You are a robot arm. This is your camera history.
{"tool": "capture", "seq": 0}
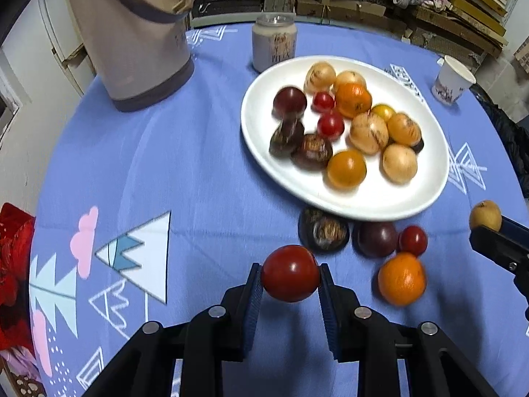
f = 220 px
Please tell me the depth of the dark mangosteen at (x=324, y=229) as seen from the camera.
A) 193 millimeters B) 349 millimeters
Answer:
A
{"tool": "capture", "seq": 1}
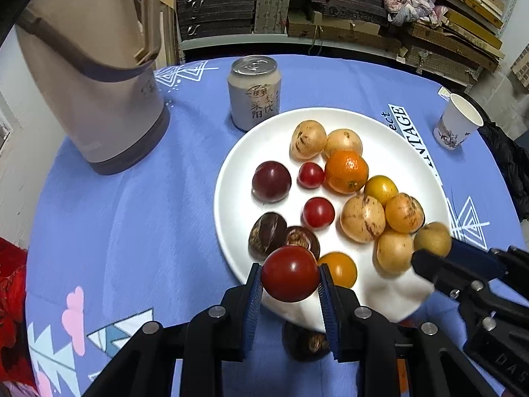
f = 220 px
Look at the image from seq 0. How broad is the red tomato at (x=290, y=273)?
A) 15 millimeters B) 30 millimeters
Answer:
B
